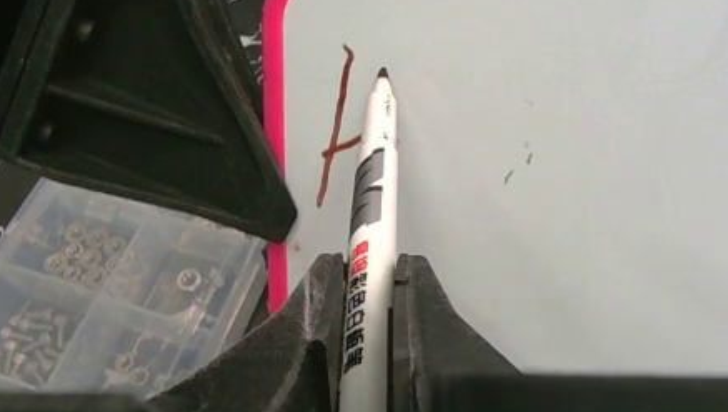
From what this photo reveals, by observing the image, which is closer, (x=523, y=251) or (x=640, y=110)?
(x=640, y=110)

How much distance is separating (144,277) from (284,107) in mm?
202

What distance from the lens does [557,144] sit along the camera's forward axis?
0.195 metres

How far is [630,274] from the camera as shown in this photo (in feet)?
0.670

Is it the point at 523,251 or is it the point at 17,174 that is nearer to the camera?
the point at 523,251

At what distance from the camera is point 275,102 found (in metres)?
0.206

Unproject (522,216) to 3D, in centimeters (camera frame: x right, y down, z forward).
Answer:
(4.5, 0.3, 20.4)

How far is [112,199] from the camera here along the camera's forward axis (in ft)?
1.312

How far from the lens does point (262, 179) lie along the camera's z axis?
0.208 m

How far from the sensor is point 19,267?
37.9 centimetres

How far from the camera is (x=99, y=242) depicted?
387 millimetres

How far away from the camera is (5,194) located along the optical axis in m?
0.453

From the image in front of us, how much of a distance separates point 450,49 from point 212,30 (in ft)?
0.207

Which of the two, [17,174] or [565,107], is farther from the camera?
[17,174]

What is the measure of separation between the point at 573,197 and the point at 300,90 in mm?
82

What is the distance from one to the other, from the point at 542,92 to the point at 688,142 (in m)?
0.041

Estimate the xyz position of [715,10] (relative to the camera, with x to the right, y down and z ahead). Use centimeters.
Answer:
(8.9, -4.9, 17.6)

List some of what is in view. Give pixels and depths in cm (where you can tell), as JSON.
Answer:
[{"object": "crossbar", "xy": [345, 147]}, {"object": "white marker", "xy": [365, 279], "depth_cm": 13.7}]
